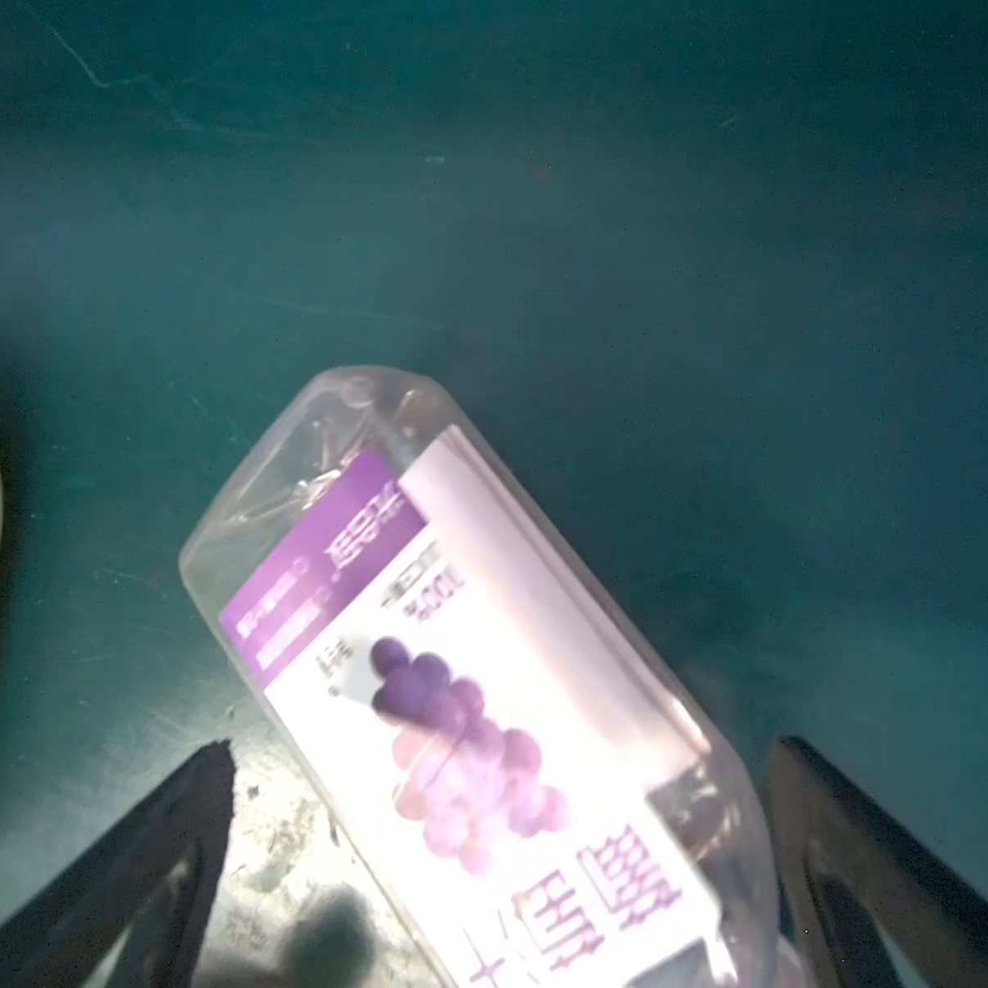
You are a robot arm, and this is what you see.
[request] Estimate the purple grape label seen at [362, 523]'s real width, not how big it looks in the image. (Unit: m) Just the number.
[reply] 0.019
